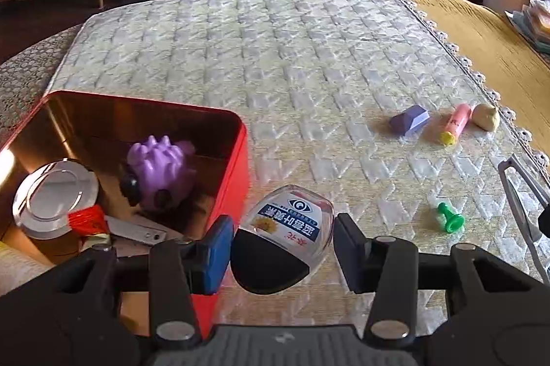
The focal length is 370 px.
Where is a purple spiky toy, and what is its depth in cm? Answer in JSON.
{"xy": [160, 172], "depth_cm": 22.7}
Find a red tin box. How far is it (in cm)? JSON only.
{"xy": [233, 162], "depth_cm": 22.3}
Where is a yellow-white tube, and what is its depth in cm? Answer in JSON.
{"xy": [1, 266], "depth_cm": 16.2}
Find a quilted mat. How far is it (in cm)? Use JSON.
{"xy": [287, 64], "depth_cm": 40.7}
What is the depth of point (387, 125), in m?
0.339
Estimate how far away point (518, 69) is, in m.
0.435
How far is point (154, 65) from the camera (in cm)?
40.4
